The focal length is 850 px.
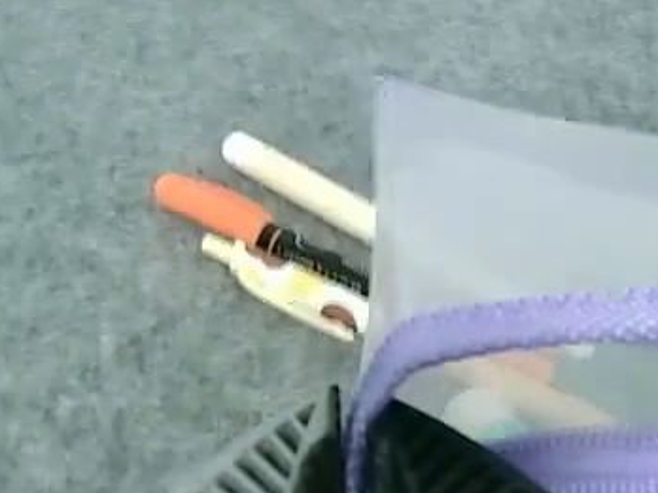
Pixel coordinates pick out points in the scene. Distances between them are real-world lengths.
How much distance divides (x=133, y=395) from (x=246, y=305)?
43mm

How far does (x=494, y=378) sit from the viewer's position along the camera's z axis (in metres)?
0.235

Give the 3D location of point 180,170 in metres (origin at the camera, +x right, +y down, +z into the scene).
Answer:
(-0.050, -0.025, 0.297)

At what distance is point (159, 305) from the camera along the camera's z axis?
260 mm

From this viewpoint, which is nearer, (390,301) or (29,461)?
(29,461)

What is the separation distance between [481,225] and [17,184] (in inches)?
5.91

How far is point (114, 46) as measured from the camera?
336 mm

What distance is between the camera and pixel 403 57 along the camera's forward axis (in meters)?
0.344

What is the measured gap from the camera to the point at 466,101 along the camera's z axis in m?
0.327

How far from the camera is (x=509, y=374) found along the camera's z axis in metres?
0.236

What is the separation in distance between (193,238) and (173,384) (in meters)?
0.054

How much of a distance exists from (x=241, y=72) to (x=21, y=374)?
143 mm

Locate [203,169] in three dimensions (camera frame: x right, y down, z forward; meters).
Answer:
(-0.043, -0.026, 0.298)

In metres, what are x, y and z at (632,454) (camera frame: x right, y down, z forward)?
(0.051, 0.035, 0.140)

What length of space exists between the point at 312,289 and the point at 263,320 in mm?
17

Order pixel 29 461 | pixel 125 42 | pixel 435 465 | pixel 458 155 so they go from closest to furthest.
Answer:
pixel 435 465
pixel 29 461
pixel 458 155
pixel 125 42

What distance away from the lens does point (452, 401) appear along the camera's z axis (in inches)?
9.09

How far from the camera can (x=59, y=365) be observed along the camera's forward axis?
9.67 inches

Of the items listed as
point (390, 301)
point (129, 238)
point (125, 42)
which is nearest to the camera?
point (390, 301)

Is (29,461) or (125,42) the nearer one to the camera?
(29,461)

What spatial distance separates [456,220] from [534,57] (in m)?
0.113

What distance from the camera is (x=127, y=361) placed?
0.809 ft

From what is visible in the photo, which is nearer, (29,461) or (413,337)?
(413,337)
